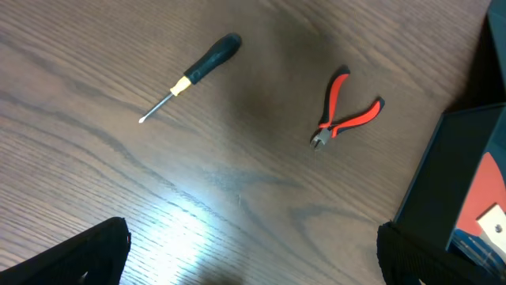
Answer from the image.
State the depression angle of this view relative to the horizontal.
84°.
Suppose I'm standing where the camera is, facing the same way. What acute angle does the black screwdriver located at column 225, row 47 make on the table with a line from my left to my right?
44°.
